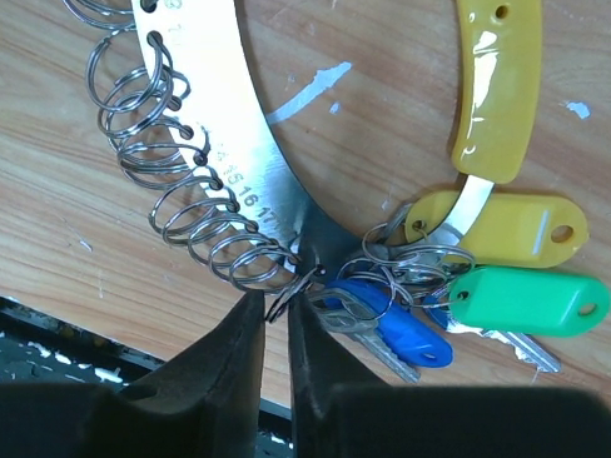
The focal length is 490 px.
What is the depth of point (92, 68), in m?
0.130
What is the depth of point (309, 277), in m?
0.149
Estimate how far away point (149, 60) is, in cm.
12.5
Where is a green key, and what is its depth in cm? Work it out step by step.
Pixel: (532, 302)
Endpoints: (450, 292), (609, 311)
Size in the image = √((609 - 450)² + (311 - 292)²) = 160 px
True size ≈ 4.9 cm
Distance = focal length × true size / size in the image = 490 × 4.9 / 160 = 15.0 cm
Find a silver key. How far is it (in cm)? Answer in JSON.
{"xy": [530, 352], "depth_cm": 15.7}
